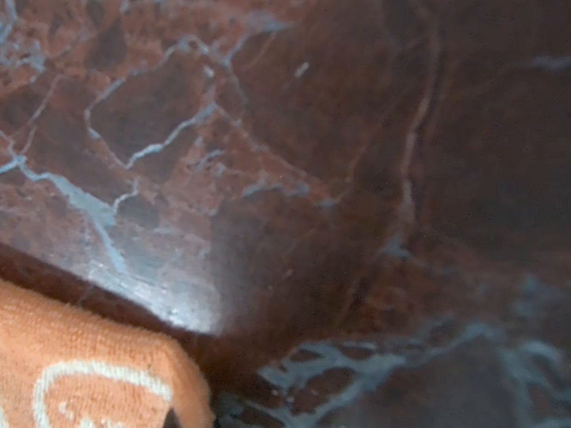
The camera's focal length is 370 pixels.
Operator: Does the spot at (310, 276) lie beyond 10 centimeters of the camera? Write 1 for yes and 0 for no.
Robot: 0
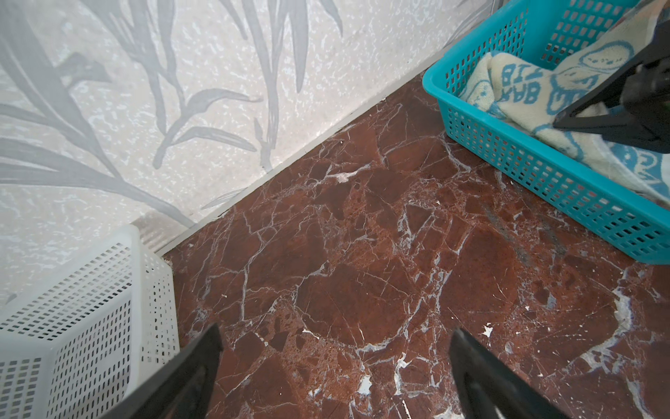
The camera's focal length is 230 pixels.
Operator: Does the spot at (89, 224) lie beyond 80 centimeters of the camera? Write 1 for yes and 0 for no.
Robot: 0
